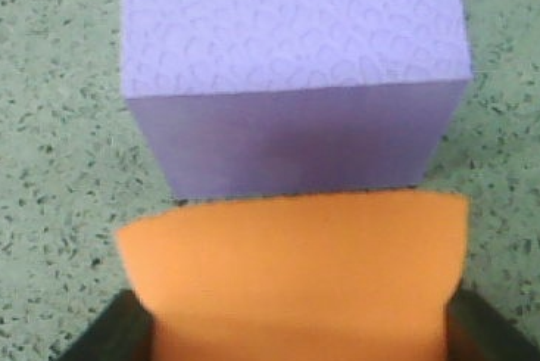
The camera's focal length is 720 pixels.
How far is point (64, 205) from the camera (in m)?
0.178
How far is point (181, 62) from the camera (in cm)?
12.4
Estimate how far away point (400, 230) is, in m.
0.113
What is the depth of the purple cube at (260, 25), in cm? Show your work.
Actual size ≈ 6.0 cm
Edges: (122, 25), (465, 25)
Apparent size = 465 − 122 = 343 px
Depth = focal length × actual size ÷ apparent size = 720 × 6.0 ÷ 343 = 12.6 cm
